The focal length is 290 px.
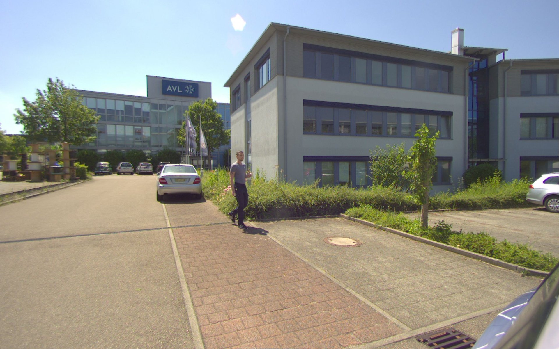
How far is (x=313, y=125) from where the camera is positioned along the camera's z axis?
57.2 feet

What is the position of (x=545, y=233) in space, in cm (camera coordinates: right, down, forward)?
(637, 142, 682)

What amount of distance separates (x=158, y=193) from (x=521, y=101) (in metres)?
26.2

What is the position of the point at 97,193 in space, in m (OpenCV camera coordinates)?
(-8.82, 1.05, 14.33)

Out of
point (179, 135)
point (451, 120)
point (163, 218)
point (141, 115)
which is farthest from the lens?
point (141, 115)

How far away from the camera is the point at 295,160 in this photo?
16.8 metres

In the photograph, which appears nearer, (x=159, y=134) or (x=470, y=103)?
(x=470, y=103)

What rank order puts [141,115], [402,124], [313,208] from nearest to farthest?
[313,208], [402,124], [141,115]

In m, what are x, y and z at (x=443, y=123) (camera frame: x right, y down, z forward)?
(12.15, -3.34, 20.96)

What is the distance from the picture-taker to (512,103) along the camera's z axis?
21969 millimetres

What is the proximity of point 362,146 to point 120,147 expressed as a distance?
1500 inches

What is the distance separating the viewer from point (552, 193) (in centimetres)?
1087

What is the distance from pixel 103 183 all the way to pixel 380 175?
765 inches

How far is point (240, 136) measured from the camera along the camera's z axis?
2491cm

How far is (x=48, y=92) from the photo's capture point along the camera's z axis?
107 ft

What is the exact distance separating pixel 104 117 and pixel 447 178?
44013 mm

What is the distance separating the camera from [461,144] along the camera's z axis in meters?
21.4

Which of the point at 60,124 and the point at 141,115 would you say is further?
the point at 141,115

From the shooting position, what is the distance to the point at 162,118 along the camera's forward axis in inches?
1891

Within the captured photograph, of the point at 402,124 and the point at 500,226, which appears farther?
the point at 402,124

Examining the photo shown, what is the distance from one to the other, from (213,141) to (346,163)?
26095 millimetres

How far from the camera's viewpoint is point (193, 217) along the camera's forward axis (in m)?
7.70

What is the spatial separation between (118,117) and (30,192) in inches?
1339
